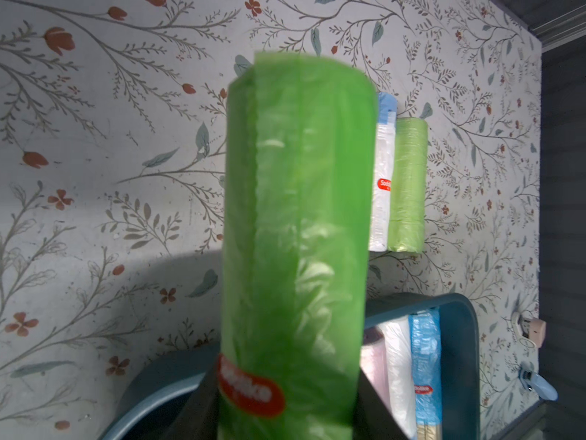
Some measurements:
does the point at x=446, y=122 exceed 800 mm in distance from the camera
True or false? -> False.
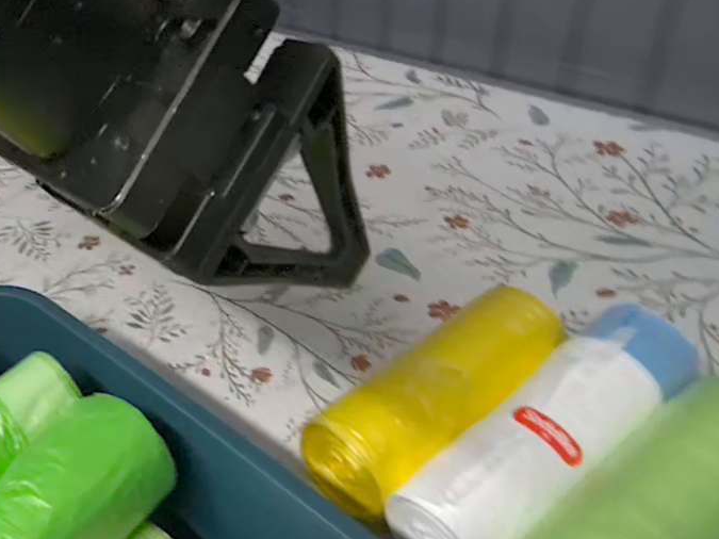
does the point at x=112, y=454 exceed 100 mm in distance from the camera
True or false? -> True.
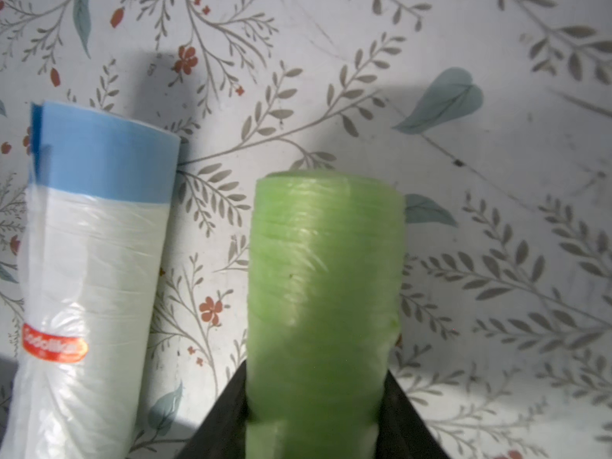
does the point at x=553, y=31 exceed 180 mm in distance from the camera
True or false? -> False.
